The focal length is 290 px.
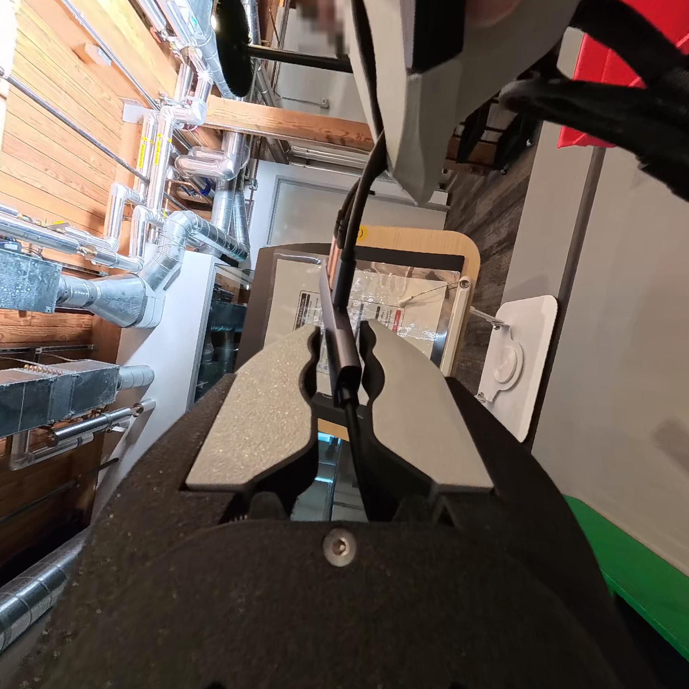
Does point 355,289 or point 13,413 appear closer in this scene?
point 355,289

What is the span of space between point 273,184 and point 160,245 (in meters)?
2.088

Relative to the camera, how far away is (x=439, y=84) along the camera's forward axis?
0.079 metres

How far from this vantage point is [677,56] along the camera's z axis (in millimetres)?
81

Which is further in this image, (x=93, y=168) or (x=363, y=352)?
(x=93, y=168)

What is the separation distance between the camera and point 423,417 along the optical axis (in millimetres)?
79

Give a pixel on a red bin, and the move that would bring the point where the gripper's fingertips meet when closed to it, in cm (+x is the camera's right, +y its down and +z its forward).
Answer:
(611, 74), offset (26.8, -26.1, 14.5)

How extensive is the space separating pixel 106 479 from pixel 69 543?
0.671m

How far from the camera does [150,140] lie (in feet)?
8.379

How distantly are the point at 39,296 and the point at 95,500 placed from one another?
2286 mm

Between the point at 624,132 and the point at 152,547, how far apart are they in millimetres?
171

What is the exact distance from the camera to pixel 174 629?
0.133 feet

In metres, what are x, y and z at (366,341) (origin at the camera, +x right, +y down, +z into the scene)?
(0.009, -0.001, 0.119)

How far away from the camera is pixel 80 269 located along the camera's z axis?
2519 millimetres

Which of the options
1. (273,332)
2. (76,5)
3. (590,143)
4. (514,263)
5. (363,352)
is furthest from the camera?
(76,5)

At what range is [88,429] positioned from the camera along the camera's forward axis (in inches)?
82.61

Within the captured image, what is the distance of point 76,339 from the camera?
8.773 ft

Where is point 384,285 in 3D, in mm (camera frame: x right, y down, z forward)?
(61, -91, 443)
